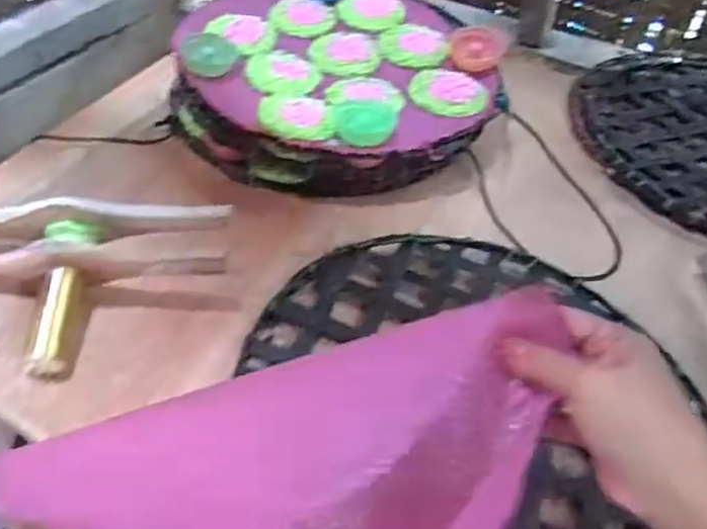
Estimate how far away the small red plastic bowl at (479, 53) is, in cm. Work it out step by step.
Edge pixels: (448, 49), (507, 49)
Actual size ≈ 6.7 cm
Apparent size = 507 − 448 = 59 px
Focal length ≈ 700 px
Depth = focal length × actual size ÷ apparent size = 700 × 6.7 ÷ 59 = 79.5 cm
